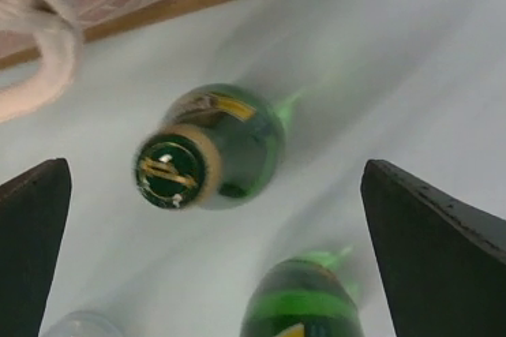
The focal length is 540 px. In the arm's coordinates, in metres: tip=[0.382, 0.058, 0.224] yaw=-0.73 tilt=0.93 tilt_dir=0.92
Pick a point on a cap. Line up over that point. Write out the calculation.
Cap: pixel (177, 167)
Going straight down, the gripper lands at: (229, 160)
Gap right in the picture: about -0.016 m
Gap up in the picture: about -0.001 m
Picture right, in the arm's axes = (cos(yaw), sin(yaw)) = (cos(-0.73), sin(-0.73)) = (0.745, -0.667)
Picture up, in the arm's axes = (-sin(yaw), cos(yaw)) = (0.667, 0.745)
Move = gap right * picture right + gap up * picture up = -0.016 * (0.745, -0.667) + (-0.001) * (0.667, 0.745) = (-0.013, 0.010) m
Goal = tip + move = (0.382, 0.058) + (-0.013, 0.010) = (0.369, 0.068) m
Distance to move = sqrt((-0.013)^2 + 0.010^2) = 0.016 m
Lined up to begin with (within 0.02 m)? 0.016 < 0.02, so yes
